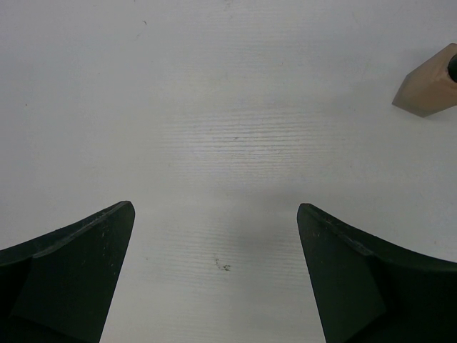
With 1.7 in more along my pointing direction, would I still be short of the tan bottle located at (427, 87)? Yes.
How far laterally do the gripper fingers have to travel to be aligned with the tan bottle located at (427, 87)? 0.156 m right.
